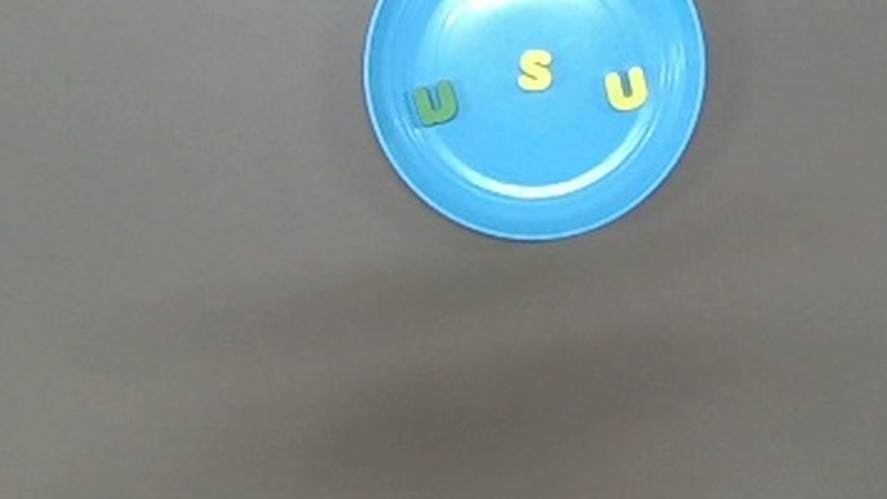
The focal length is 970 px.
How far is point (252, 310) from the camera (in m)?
0.610
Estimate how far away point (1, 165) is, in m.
0.593
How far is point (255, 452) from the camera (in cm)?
62.6
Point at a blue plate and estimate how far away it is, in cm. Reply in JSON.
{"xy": [534, 48], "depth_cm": 57.6}
